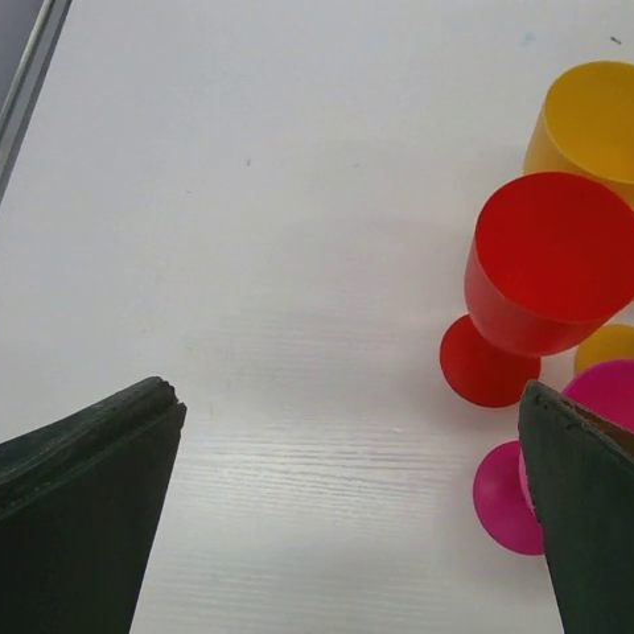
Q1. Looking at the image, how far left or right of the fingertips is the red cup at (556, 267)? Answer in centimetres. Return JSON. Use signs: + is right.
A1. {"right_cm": 10.4}

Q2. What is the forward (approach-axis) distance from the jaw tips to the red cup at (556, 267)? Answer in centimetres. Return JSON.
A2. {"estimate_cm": 13.2}

